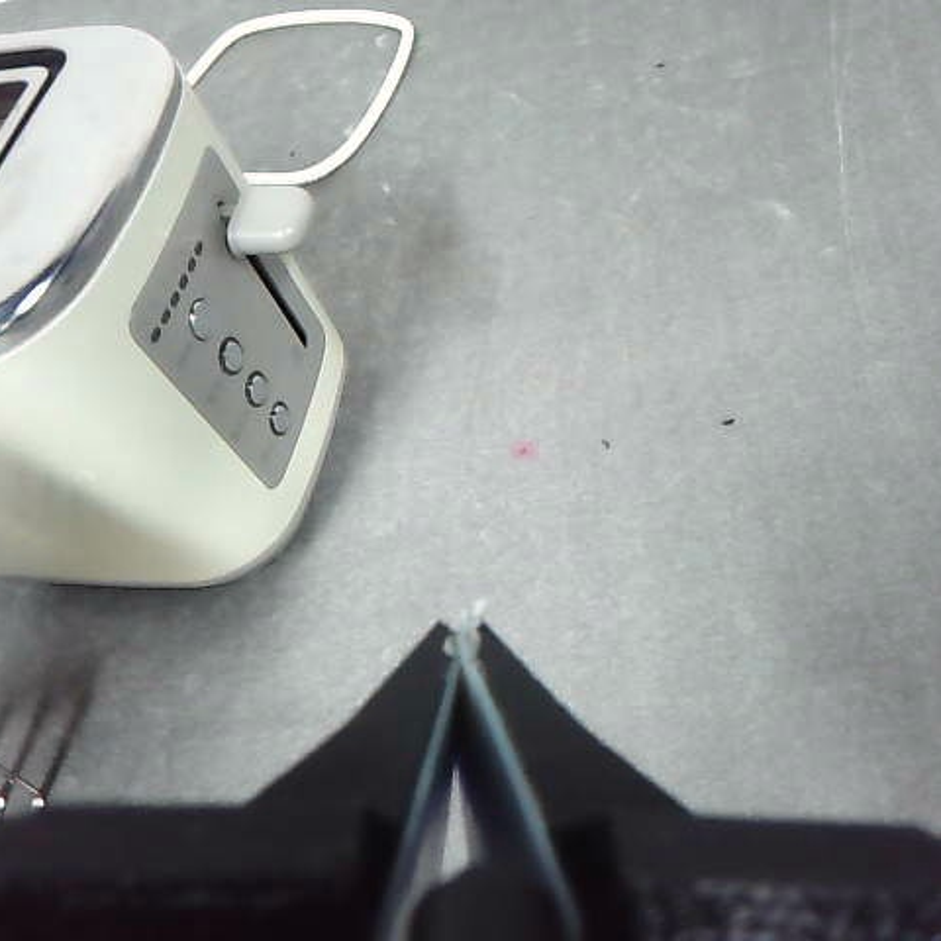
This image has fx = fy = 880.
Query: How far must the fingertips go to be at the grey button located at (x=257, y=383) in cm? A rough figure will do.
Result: 23
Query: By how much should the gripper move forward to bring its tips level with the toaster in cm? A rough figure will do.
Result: 15
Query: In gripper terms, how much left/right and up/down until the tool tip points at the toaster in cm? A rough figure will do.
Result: left by 12; up by 0
